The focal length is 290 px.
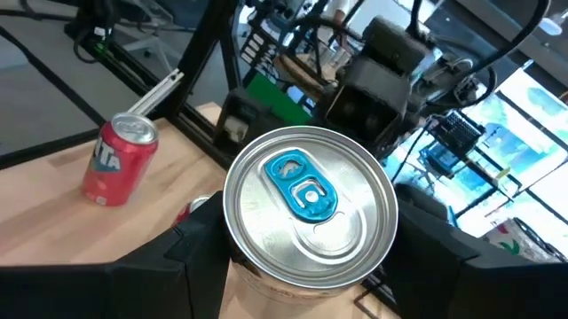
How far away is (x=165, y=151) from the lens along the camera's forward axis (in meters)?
0.526

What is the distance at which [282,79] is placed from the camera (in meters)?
1.566

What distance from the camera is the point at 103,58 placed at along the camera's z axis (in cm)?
61.2

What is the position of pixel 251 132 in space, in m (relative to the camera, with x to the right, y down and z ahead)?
(-0.023, -0.017, 0.215)

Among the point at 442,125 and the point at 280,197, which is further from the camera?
the point at 442,125

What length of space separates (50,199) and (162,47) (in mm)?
2554

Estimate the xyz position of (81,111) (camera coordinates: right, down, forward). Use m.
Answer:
(-1.177, -0.261, 1.669)

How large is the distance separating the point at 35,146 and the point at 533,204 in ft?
15.853

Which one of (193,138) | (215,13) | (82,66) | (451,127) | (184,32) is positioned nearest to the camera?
(215,13)

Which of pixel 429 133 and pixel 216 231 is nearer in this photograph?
pixel 216 231

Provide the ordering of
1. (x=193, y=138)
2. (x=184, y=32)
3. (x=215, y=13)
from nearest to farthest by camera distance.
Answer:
(x=215, y=13), (x=193, y=138), (x=184, y=32)

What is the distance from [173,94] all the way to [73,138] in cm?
19.2

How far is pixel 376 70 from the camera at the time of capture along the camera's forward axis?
0.712 feet

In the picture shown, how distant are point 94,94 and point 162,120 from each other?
160.3 cm

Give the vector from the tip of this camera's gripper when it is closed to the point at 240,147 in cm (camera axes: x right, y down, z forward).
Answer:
(-4.3, -2.5, 11.9)

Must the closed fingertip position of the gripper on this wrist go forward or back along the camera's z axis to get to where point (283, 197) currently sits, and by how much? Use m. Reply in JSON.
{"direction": "back", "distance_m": 0.023}

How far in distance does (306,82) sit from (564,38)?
369.3 cm

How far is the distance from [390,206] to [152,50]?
8.688ft

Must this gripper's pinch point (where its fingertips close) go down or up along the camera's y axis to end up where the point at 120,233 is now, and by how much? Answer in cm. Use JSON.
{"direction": "down", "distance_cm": 8.2}

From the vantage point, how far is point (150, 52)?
2368 millimetres

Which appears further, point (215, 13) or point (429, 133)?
point (429, 133)

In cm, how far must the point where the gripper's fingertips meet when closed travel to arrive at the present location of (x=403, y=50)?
17.8

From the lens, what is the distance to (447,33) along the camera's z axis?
3762 mm

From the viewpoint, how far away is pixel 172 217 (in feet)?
1.428

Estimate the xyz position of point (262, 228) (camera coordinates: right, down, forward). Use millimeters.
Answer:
(-6, 21, 82)

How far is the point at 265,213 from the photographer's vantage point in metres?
0.084

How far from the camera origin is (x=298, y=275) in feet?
0.253
